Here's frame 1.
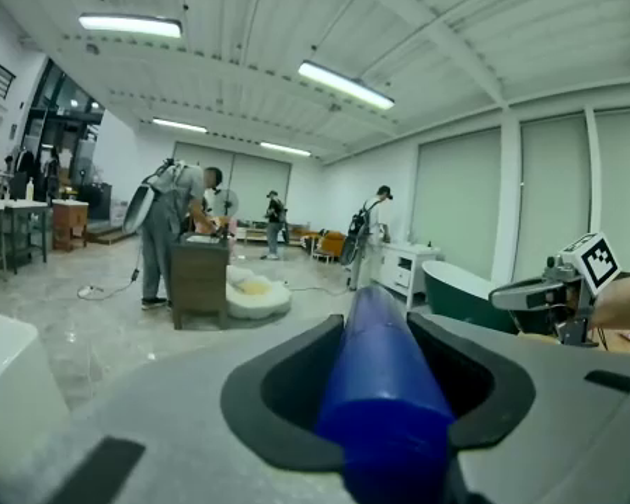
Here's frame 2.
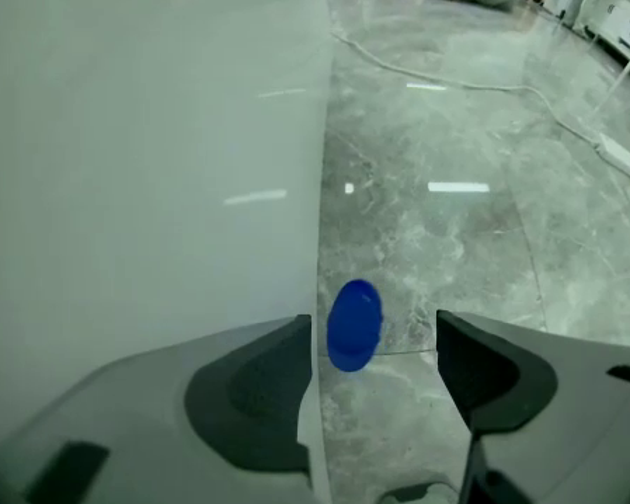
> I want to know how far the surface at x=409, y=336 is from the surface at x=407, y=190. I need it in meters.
0.23
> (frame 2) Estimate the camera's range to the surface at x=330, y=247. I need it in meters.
0.32
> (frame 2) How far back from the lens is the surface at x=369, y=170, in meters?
0.34
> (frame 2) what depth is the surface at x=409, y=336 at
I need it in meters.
0.26
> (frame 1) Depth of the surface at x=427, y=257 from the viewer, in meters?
2.55
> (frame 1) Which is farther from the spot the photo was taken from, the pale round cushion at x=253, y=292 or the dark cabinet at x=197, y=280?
pale round cushion
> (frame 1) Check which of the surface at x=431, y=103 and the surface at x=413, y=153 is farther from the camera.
surface at x=413, y=153
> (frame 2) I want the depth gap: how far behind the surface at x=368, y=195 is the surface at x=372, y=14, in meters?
0.27
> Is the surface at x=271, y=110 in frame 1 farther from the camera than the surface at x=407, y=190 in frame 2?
yes
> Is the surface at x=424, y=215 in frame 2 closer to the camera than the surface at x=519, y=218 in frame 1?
yes
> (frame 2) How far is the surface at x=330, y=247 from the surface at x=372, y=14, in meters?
1.13
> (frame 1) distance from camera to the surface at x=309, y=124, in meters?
3.85
